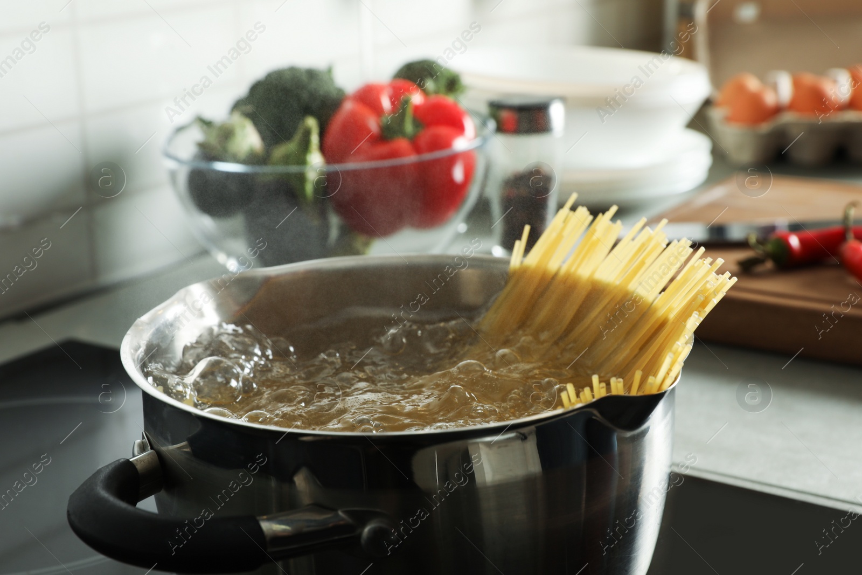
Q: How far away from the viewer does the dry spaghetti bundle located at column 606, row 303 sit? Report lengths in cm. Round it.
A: 68 centimeters
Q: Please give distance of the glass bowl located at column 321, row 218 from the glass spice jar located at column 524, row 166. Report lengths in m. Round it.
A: 0.19 meters
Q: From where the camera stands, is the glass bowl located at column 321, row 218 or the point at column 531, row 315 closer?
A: The point at column 531, row 315
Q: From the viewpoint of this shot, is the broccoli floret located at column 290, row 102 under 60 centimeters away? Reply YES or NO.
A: NO
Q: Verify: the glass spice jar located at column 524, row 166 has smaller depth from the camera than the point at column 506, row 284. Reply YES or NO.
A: NO
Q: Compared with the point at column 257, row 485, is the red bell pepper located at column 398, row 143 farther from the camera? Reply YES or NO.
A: YES
